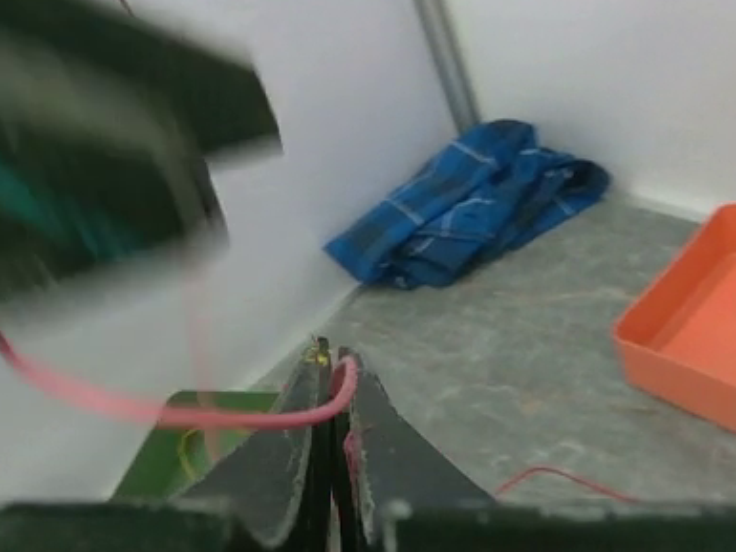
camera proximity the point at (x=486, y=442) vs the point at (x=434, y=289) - the point at (x=486, y=442)
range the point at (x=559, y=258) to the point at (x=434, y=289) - 13.3 centimeters
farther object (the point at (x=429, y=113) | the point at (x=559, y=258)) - the point at (x=429, y=113)
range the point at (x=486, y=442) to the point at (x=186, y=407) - 29.6 centimeters
